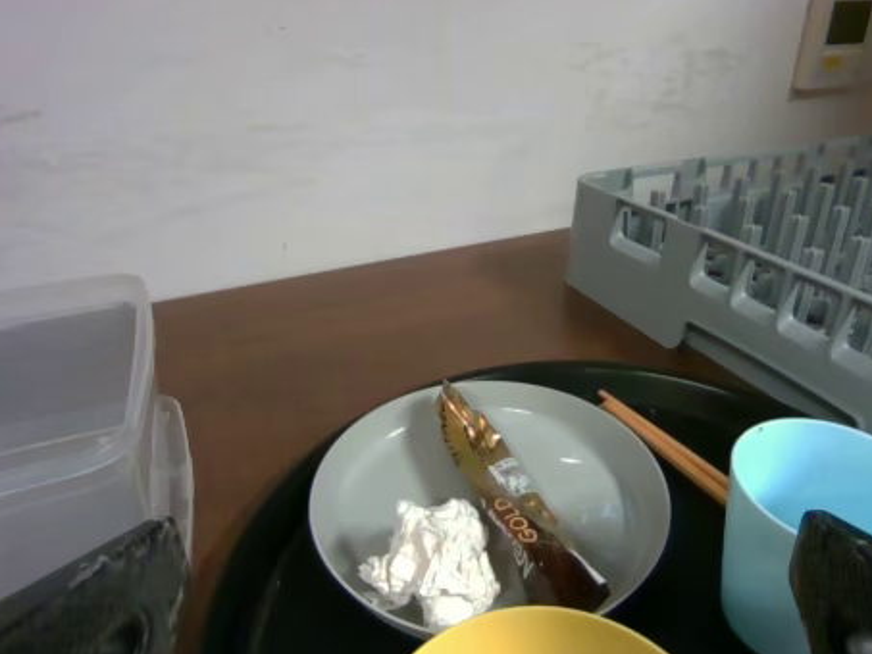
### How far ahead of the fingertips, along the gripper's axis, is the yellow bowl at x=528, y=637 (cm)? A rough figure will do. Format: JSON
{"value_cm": 9}

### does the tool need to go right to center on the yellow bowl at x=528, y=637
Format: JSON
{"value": true}

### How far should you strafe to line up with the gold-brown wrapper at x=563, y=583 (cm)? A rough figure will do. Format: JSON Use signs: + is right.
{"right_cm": 3}

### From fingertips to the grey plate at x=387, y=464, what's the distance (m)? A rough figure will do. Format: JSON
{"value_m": 0.28}

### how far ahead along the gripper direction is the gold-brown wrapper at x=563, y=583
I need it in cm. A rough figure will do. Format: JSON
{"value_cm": 12}

